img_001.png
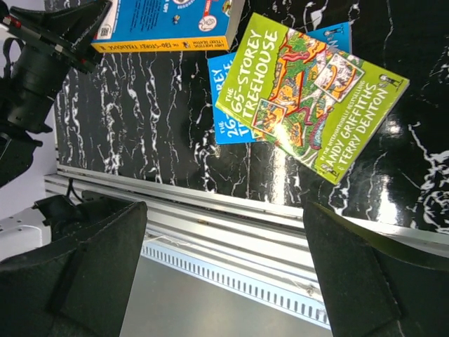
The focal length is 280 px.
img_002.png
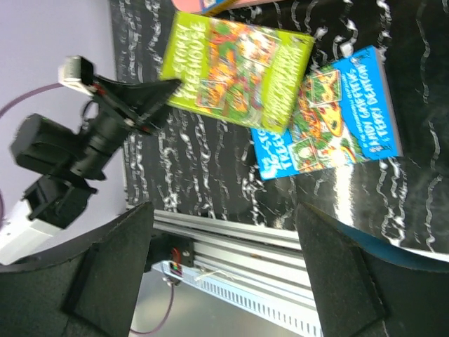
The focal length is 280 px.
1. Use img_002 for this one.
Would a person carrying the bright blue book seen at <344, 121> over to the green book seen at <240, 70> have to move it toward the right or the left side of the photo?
left
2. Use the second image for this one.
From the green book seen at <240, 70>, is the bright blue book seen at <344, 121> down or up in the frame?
down
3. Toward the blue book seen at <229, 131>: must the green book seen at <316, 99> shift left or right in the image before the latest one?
left
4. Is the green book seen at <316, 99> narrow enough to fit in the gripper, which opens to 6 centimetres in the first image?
no
